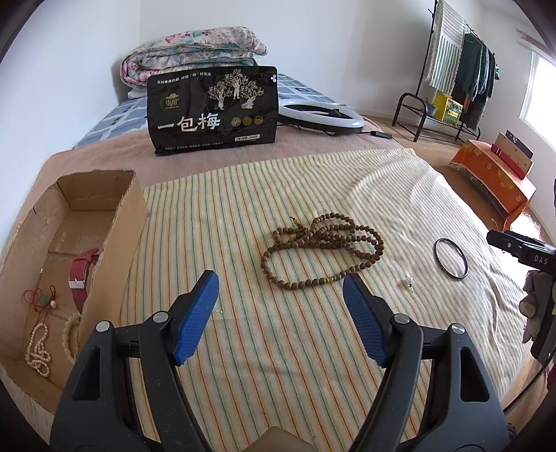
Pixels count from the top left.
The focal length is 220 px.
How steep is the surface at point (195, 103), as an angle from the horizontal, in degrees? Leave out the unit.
70

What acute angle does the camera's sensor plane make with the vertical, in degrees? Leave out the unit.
48

